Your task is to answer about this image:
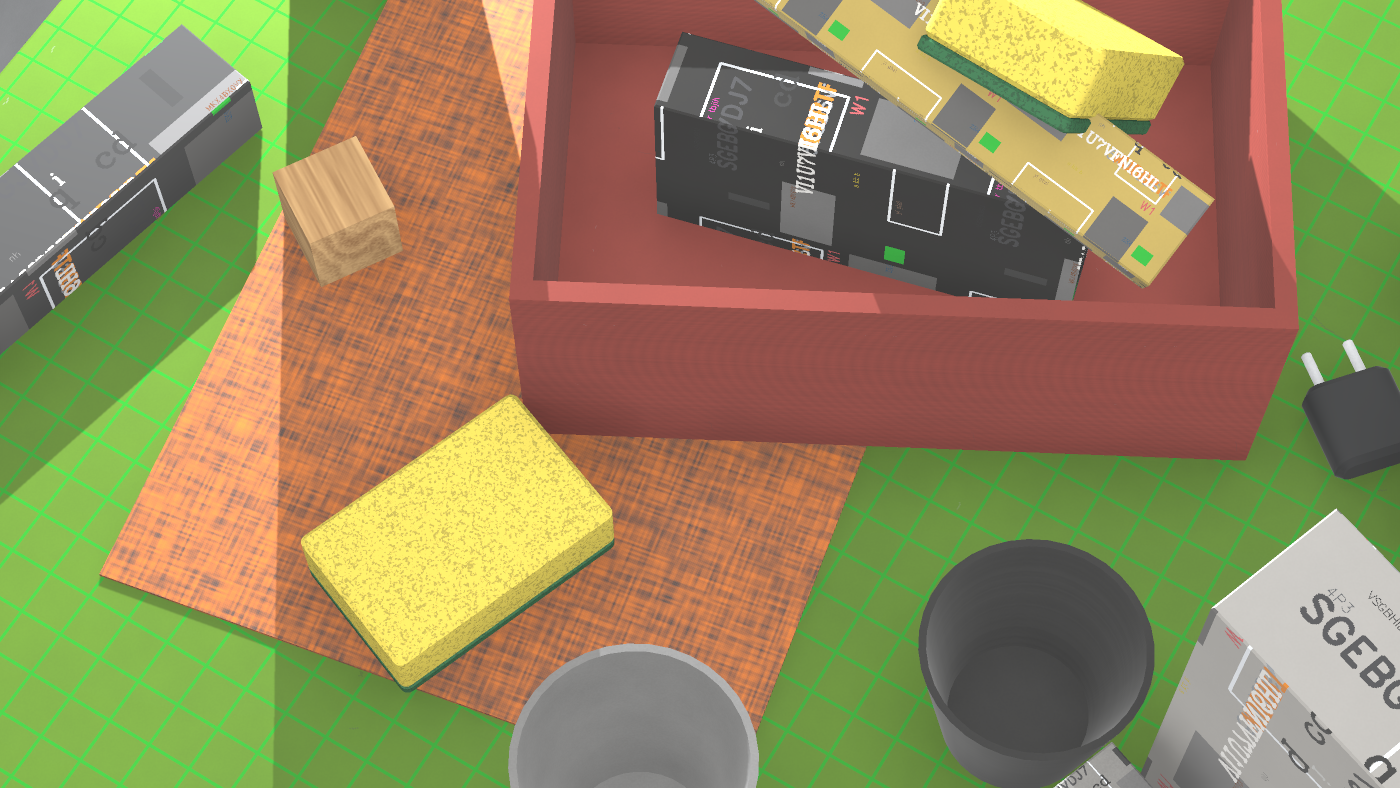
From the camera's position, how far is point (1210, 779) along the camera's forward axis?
41.53 inches

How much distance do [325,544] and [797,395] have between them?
7.80 inches

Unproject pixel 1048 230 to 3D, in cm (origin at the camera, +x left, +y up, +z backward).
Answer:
(-14.0, 6.6, -115.3)

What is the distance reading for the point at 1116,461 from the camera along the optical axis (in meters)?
1.20

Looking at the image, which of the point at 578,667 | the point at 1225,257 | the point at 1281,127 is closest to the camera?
the point at 578,667

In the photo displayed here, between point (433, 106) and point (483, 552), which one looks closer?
point (483, 552)

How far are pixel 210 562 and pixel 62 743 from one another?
94 mm

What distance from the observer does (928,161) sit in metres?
1.15

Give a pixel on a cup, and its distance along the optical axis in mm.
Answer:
(1033, 660), 1155 mm

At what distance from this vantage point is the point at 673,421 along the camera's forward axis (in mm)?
1185

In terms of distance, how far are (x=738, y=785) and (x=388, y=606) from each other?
16.7cm

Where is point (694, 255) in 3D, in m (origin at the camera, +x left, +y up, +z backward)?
(0.002, 0.060, -1.235)

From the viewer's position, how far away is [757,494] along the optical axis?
118.9cm

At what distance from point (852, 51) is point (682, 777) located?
29.1 cm

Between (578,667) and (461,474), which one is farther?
(461,474)

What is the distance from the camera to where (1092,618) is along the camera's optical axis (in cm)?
111.9

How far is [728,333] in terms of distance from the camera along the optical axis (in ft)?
3.65

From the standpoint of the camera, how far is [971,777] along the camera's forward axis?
1.14 metres

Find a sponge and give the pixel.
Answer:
(459, 542)
